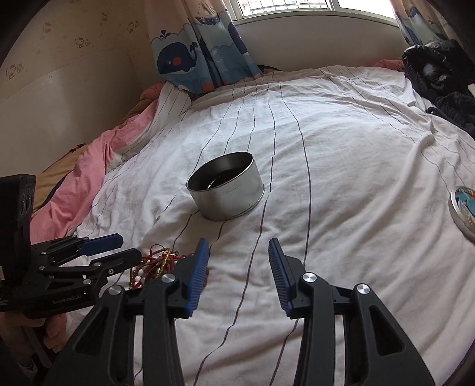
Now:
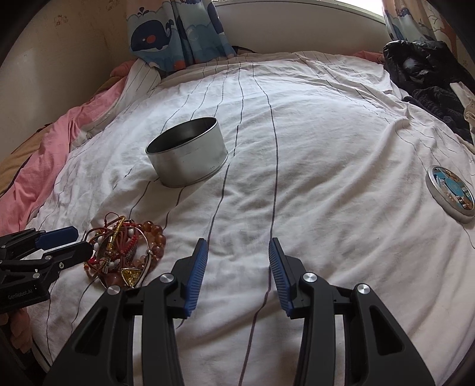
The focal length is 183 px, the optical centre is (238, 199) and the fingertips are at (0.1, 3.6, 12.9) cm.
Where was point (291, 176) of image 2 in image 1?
[323, 213]
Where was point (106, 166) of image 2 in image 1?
[146, 195]
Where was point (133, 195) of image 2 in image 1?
[176, 227]
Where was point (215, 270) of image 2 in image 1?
[253, 300]
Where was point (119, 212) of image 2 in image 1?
[163, 243]
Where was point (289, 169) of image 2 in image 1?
[321, 206]
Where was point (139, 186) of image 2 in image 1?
[181, 219]
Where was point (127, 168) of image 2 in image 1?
[167, 199]
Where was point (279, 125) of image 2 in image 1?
[311, 156]
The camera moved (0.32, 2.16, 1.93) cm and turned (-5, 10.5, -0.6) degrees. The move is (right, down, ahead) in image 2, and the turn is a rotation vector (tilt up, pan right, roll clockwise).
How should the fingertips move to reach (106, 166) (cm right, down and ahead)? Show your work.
In image 1: (146, 195)
Lens distortion: too large to triangulate
Depth by eye ≈ 24.3 cm
Right of the camera ≈ -21.8 cm
Down from the camera ≈ -5.4 cm
Offset = (right, down, depth) − fingertips = (-21.8, -5.4, 24.3) − (0.1, 3.6, 12.9) = (-21.9, -9.0, 11.4) cm
Is that point where the fingertips would close? no
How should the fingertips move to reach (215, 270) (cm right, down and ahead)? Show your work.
In image 1: (253, 300)
Lens distortion: too large to triangulate
Depth by eye ≈ 13.5 cm
Right of the camera ≈ -1.8 cm
Down from the camera ≈ 5.6 cm
Offset = (right, down, depth) − fingertips = (-1.8, 5.6, 13.5) − (0.1, 3.6, 12.9) = (-1.9, 2.0, 0.6) cm
Is that point where the fingertips would close? no
